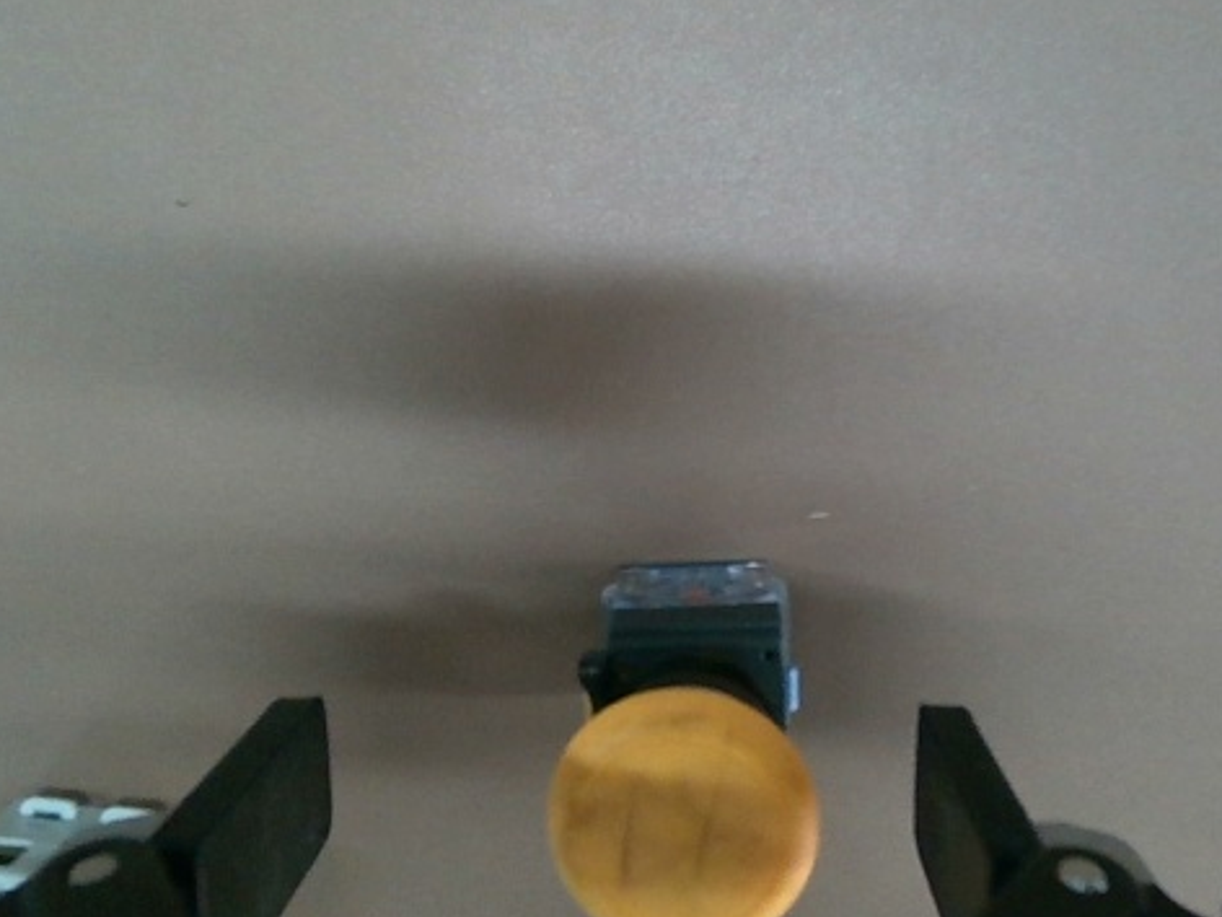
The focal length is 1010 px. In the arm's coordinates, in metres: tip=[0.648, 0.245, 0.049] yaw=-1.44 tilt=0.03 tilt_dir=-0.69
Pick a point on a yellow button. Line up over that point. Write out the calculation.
Yellow button: at (679, 817)
Where the gripper would land: (631, 731)
Error right in the picture: about 0.008 m
Error up in the picture: about 0.000 m
Picture right, in the arm's axes = (cos(yaw), sin(yaw)) = (cos(-1.44), sin(-1.44)) = (0.130, -0.991)
Picture up, in the arm's axes = (-sin(yaw), cos(yaw)) = (0.991, 0.130)
Move = error right * picture right + error up * picture up = 0.008 * (0.130, -0.991) + 0.000 * (0.991, 0.130) = (0.001, -0.008) m
Target = tip + move = (0.648, 0.245) + (0.001, -0.008) = (0.649, 0.237) m
Length of the move = sqrt(0.001^2 + (-0.008)^2) = 0.008 m
Already lined up (within 0.02 m)? 0.008 < 0.02, so yes
